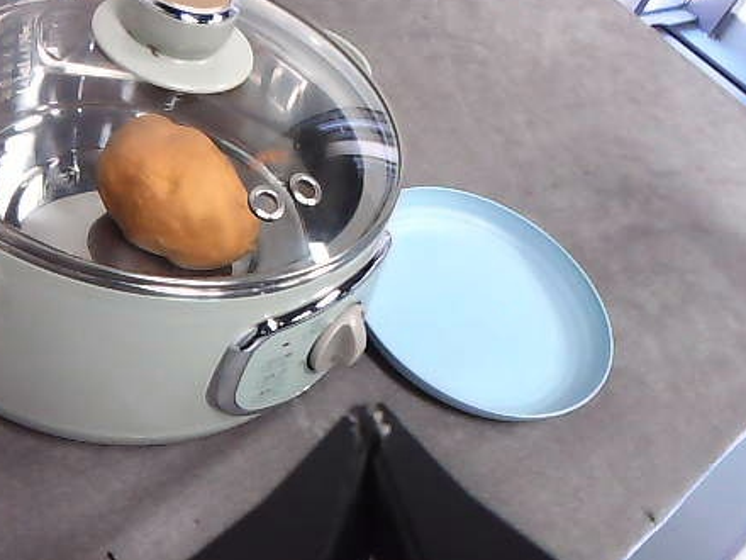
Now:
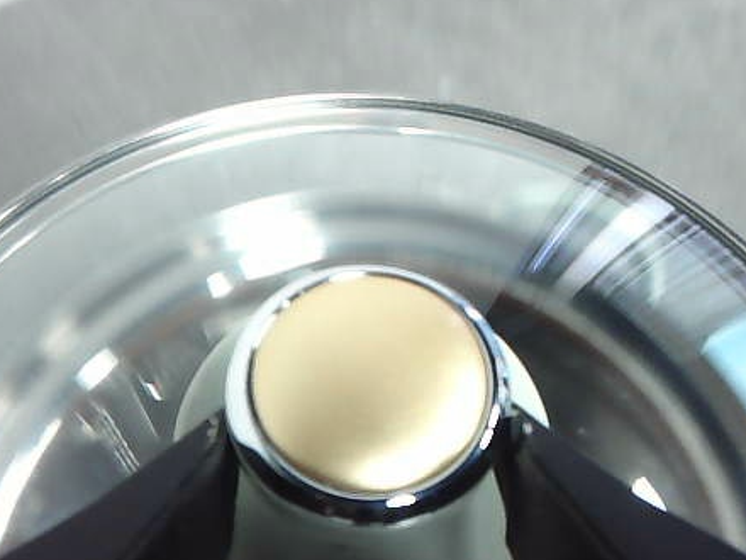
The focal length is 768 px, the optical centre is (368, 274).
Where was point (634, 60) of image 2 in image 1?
[412, 57]
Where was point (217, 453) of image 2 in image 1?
on the gripper
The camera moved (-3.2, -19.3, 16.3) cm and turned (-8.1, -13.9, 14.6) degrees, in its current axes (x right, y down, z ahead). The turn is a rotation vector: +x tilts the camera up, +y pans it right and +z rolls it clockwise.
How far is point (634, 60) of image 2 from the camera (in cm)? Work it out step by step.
Same point in image 1: (412, 57)
Lens distortion: small
Corrected for the turn = (412, 57) rotated by (8.1, 13.9, -14.6) degrees = (534, -105)
Disparity in y = -105 − 60 = -165 px
Pixels from centre = -105 − 274 = -379 px
Depth = (focal length × move down − pixels from centre × move ahead) ÷ disparity = (768 × (-19.3) − (-379) × 16.3) ÷ (-165) = (-14822.4 − (-6177.7)) ÷ (-165) = -8644.7 ÷ (-165) = 52.4 cm
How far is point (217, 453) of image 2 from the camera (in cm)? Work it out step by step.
Same point in image 1: it moves with the camera, so can't triangulate
Estimated depth ≈ 11.1 cm
